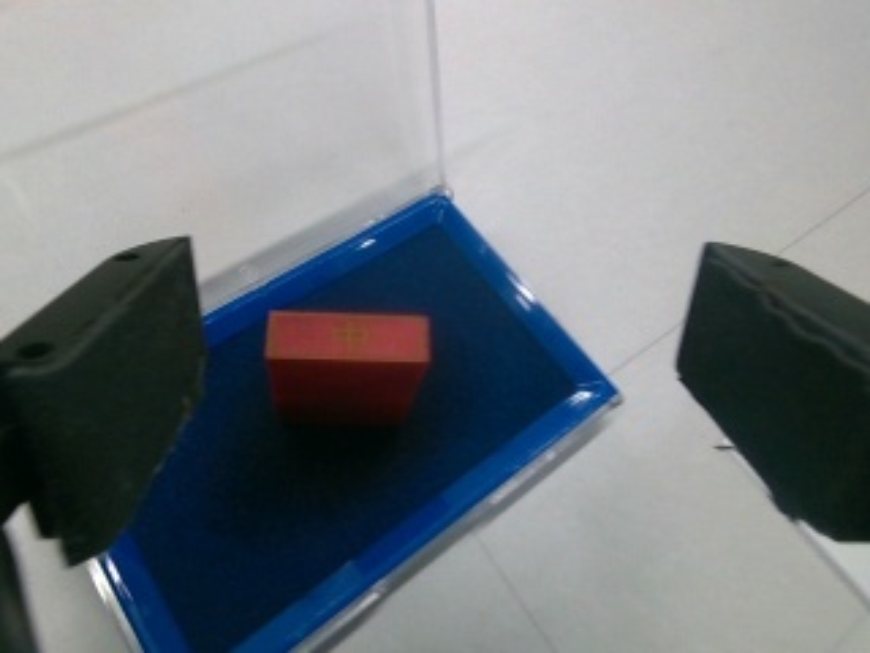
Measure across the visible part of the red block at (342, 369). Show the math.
Real size ≈ 3.3 cm
Endpoints: (269, 367), (426, 372)
Size in pixels = √((426 − 269)² + (372 − 367)²) = 157 px
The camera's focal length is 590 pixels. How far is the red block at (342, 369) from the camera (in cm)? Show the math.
Depth = focal length × real size / size in pixels = 590 × 3.3 / 157 = 12.4 cm
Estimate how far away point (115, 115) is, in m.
0.209
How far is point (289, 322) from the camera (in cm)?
12.2
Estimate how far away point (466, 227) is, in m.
0.184
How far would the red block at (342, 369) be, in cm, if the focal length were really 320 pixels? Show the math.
Depth = focal length × real size / size in pixels = 320 × 3.3 / 157 = 6.7 cm
